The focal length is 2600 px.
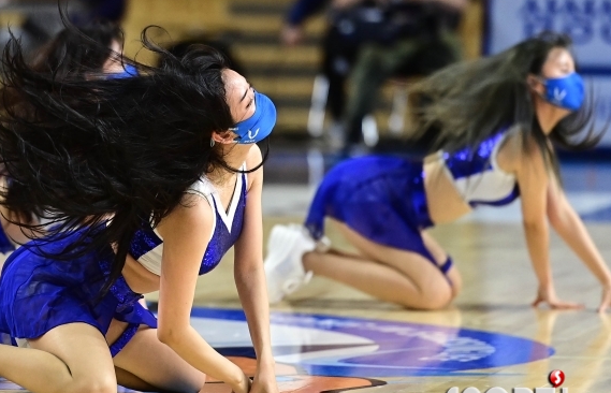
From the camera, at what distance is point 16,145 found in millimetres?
6577

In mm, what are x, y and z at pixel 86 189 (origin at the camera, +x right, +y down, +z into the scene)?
(-536, -17, 6356)

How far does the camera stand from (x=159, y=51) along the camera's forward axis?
6474 mm

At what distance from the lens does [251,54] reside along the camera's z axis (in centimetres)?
2490

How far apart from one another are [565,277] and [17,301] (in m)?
4.78

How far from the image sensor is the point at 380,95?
77.9ft

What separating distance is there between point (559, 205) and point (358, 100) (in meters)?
11.2

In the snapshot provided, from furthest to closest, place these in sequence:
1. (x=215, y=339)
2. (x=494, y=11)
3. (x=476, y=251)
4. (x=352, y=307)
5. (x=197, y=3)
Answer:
1. (x=197, y=3)
2. (x=494, y=11)
3. (x=476, y=251)
4. (x=352, y=307)
5. (x=215, y=339)

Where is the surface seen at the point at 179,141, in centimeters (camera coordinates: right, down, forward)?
(-30, -13, 628)

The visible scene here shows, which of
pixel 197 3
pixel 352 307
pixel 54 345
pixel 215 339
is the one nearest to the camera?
pixel 54 345

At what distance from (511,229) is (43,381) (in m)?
7.85

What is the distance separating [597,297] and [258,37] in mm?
15170

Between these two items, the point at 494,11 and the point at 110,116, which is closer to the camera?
the point at 110,116

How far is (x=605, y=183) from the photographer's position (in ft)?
59.3

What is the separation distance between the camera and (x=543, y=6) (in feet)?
65.0

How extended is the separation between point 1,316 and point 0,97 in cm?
89

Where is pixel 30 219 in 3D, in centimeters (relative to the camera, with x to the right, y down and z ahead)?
(-79, 7, 750)

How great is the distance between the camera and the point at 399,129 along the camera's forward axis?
2240cm

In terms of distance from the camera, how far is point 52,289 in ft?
21.5

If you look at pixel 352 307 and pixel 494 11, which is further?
pixel 494 11

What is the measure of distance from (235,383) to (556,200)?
3.48 metres

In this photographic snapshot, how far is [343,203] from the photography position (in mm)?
10212

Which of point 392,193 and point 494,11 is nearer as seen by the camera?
point 392,193
